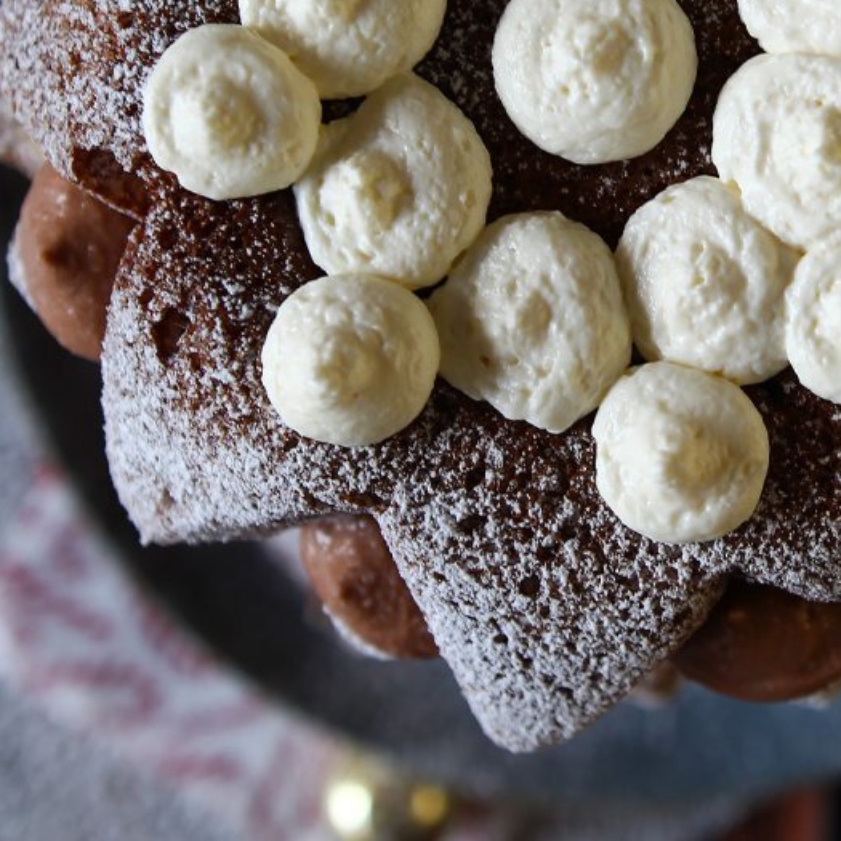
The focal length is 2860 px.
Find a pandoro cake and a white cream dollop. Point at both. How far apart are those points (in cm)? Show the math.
Pandoro cake: pixel (622, 100), depth: about 44.0 cm
White cream dollop: pixel (534, 321), depth: about 44.0 cm
Difference across the image: about 3.7 cm
Depth difference = 44.0 - 44.0 = 0.0 cm
Total distance = sqrt(difference across the image^2 + depth difference^2) = sqrt(3.7^2 + 0.0^2) = 3.7 cm
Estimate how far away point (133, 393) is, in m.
0.456
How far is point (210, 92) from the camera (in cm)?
43.1
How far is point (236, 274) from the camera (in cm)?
44.6
